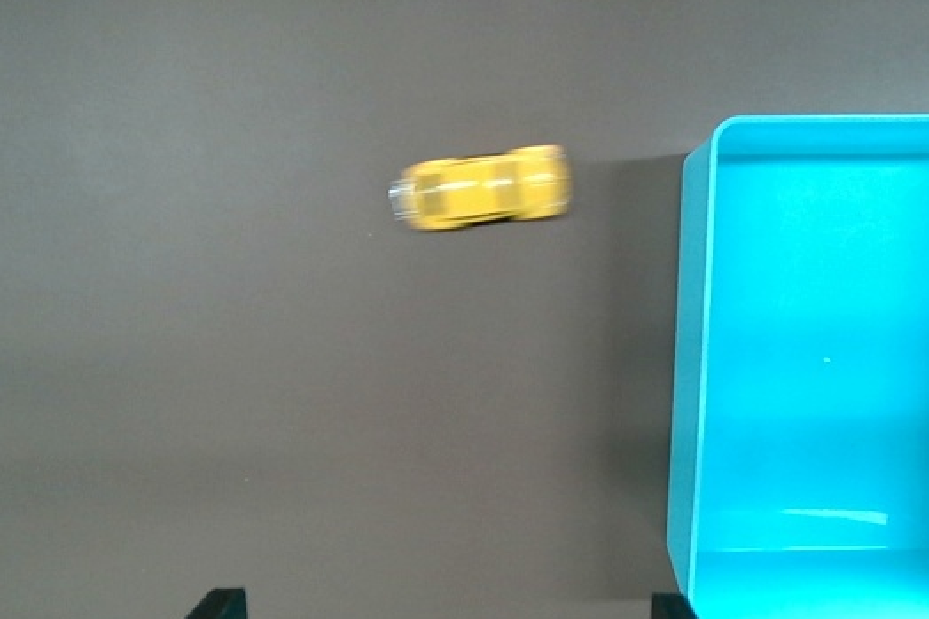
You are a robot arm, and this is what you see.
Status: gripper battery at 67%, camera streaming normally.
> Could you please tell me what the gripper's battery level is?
It is at 67%.
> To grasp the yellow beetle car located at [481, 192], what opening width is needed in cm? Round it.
5 cm
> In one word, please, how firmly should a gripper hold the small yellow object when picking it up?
Gently
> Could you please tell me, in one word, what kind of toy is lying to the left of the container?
Car
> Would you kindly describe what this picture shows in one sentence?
A slightly blurred yellow toy car sits on a plain grey-brown surface, with an empty bright blue bin to its right and two dark gripper tips at the bottom edge.
